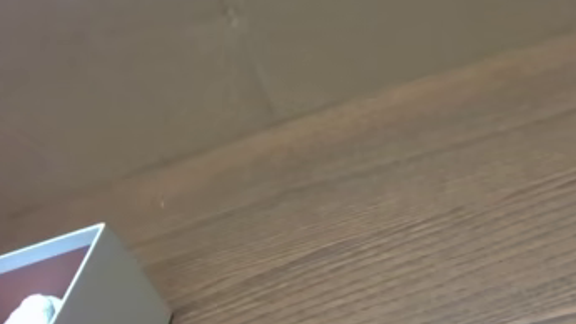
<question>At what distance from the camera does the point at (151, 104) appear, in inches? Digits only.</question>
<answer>25.5</answer>
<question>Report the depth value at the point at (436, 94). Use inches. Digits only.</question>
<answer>21.9</answer>
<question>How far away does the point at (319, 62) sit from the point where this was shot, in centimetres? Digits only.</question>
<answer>60.7</answer>
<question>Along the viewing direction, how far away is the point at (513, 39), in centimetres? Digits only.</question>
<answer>57.7</answer>
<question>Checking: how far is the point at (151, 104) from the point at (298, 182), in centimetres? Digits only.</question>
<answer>22.4</answer>
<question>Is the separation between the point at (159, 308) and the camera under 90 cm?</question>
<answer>Yes.</answer>
